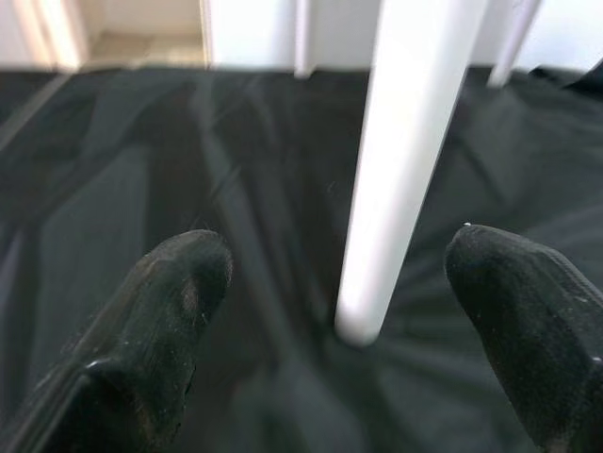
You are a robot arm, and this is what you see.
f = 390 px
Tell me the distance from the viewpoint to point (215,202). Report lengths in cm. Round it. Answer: 26 centimeters
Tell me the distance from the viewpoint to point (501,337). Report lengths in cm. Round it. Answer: 8 centimeters
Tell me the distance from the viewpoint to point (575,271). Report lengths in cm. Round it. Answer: 7 centimeters
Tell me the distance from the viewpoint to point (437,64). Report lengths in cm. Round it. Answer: 12 centimeters
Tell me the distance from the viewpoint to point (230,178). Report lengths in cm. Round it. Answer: 29 centimeters
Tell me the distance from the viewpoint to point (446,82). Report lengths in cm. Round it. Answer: 13 centimeters
